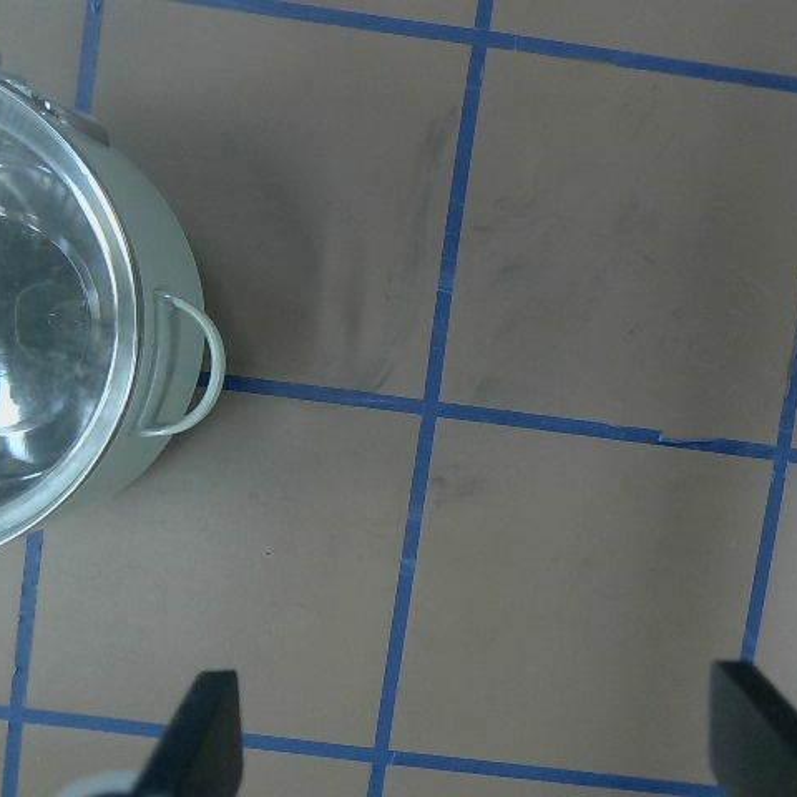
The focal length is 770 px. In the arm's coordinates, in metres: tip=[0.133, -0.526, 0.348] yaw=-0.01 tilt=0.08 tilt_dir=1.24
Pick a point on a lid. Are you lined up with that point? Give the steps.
Lid: pixel (5, 306)
Going straight down, the gripper lands at: (418, 479)
Error right in the picture ≈ -0.230 m
Error up in the picture ≈ 0.110 m
Picture right, in the arm's axes = (cos(yaw), sin(yaw)) = (cos(-0.01), sin(-0.01)) = (1.000, -0.010)
Picture up, in the arm's axes = (-sin(yaw), cos(yaw)) = (0.010, 1.000)
Move = error right × picture right + error up × picture up = -0.230 × (1.000, -0.010) + 0.110 × (0.010, 1.000) = (-0.229, 0.112) m
Target = tip + move = (0.133, -0.526) + (-0.229, 0.112) = (-0.096, -0.414) m
Distance to move = √((-0.229)² + 0.112²) = 0.255 m
Lined up (within 0.02 m)? 0.255 ≥ 0.02, so no
